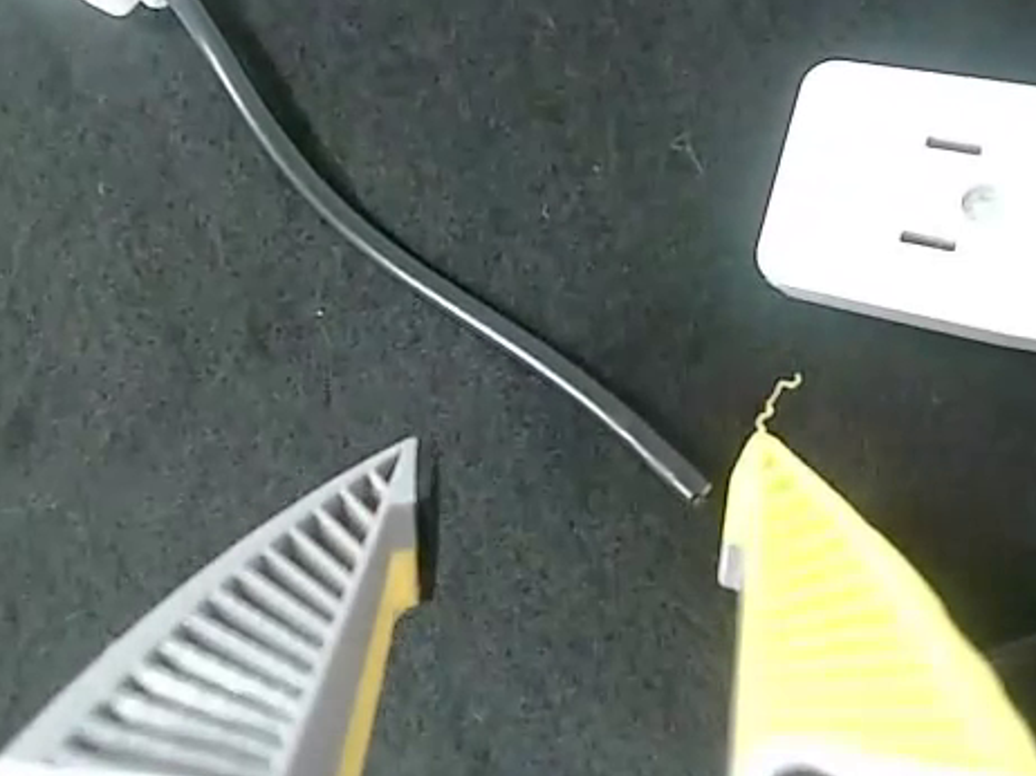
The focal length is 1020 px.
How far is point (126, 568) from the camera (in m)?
0.18
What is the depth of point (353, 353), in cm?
17.1
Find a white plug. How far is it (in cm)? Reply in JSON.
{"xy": [999, 211], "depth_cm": 12.9}
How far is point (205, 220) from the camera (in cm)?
18.3
